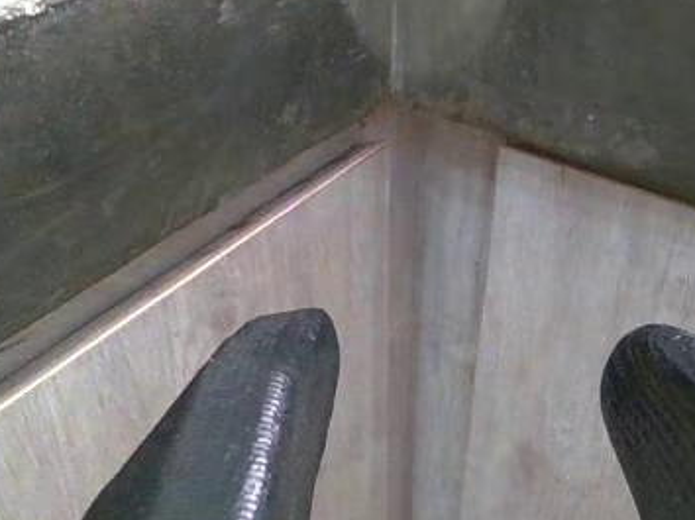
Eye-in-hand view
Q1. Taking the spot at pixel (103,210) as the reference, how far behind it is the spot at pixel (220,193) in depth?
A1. around 3.8 cm

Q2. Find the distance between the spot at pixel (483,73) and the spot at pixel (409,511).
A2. around 31.8 cm

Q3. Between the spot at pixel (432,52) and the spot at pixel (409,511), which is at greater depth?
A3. the spot at pixel (409,511)

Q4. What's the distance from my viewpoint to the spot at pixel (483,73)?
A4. around 28.5 cm

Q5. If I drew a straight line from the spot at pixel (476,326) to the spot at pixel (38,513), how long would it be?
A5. around 21.5 cm

